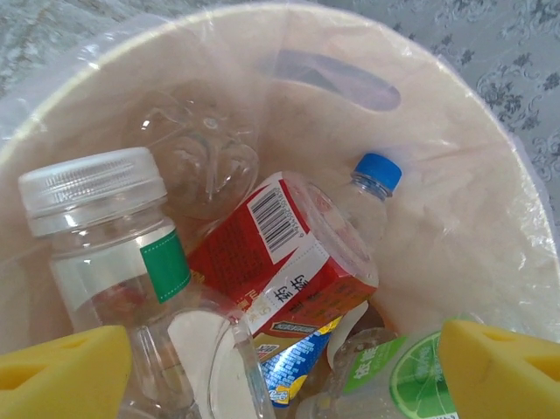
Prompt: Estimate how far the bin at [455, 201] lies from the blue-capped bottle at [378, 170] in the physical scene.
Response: Roughly 55 millimeters in a straight line.

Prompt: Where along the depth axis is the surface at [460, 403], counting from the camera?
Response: 84 millimeters from the camera.

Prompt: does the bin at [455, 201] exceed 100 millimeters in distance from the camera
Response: Yes.

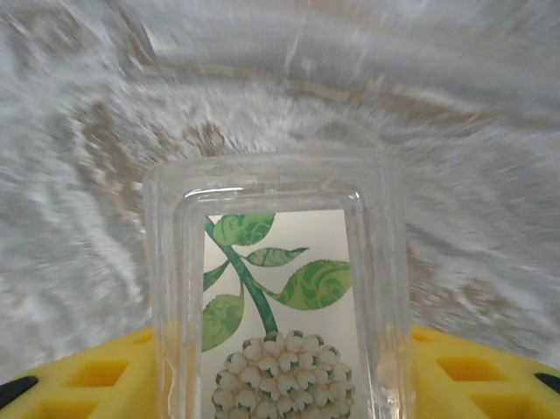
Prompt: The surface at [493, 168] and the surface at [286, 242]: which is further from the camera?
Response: The surface at [493, 168], by depth.

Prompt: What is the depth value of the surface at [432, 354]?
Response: Close to 70 millimeters.

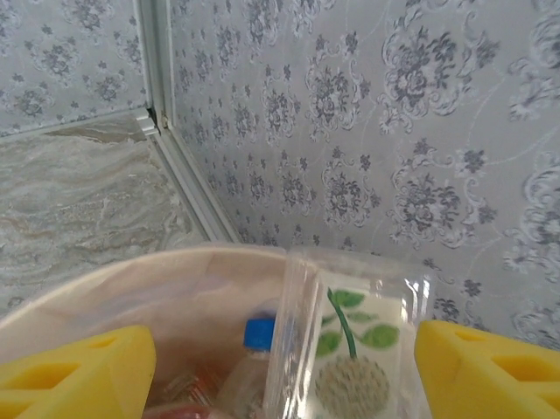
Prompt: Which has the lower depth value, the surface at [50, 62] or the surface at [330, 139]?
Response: Pretty sure it's the surface at [330, 139].

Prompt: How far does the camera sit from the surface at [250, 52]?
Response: That's 351 millimeters.

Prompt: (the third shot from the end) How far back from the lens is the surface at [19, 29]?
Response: Roughly 358 millimeters from the viewpoint.

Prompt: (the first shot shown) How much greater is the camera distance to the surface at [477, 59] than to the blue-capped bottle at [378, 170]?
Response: Close to 78 millimeters.

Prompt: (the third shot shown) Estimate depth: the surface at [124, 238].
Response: I'd say 475 millimeters.

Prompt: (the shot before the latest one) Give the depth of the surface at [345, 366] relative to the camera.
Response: I'd say 71 millimeters.

